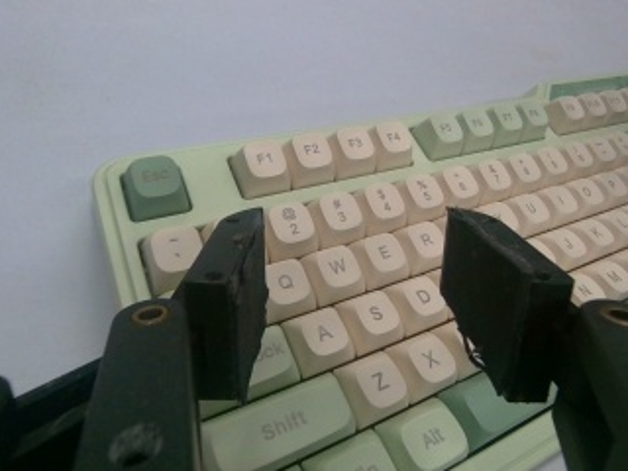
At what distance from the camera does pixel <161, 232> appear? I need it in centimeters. 12.7 cm
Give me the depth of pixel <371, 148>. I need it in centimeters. 16.7 cm
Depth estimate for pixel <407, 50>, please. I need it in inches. 11.6 in
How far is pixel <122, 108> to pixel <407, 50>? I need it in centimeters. 19.2 cm
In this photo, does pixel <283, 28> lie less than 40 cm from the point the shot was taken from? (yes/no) yes
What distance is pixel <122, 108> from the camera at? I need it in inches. 8.0 in
